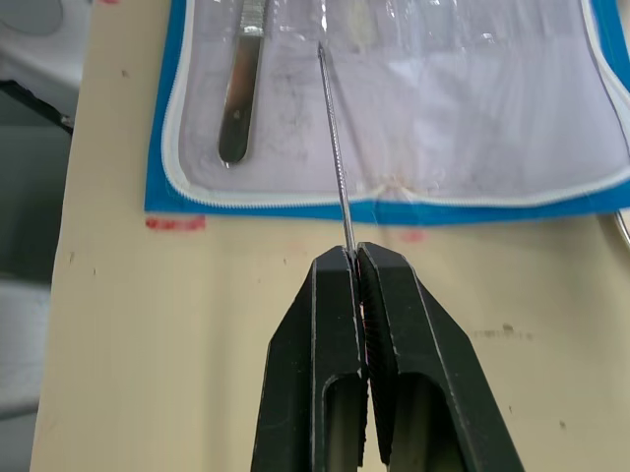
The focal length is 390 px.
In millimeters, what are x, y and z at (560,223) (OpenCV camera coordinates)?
(102, -3, 159)

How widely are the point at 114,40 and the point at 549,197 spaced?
6.87 inches

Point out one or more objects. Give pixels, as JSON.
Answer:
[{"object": "thin silver probe", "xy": [335, 147]}]

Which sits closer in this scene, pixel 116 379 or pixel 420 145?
pixel 116 379

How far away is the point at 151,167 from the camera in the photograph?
0.137 metres

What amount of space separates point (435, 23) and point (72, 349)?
0.617 ft

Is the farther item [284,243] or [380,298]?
[284,243]

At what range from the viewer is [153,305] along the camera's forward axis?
0.130 meters

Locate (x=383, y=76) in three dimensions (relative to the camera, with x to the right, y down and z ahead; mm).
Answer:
(28, -64, 158)

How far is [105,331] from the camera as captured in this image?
0.126m

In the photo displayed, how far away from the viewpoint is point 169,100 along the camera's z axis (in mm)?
142

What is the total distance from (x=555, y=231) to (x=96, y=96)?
189 millimetres

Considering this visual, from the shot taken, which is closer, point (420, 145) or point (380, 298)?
point (380, 298)

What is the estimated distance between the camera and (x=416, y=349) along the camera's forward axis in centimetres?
6.1

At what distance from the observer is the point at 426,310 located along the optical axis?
68 millimetres

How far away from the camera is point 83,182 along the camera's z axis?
0.441 feet

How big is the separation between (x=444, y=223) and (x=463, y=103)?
0.053 meters

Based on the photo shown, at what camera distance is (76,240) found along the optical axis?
0.130 metres
